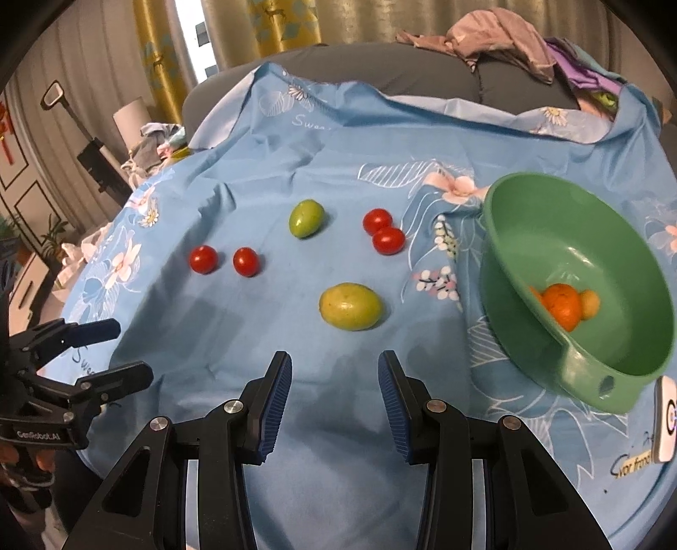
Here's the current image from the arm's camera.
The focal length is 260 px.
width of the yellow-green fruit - 4.8cm
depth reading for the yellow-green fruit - 17.8cm
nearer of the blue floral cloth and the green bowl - the green bowl
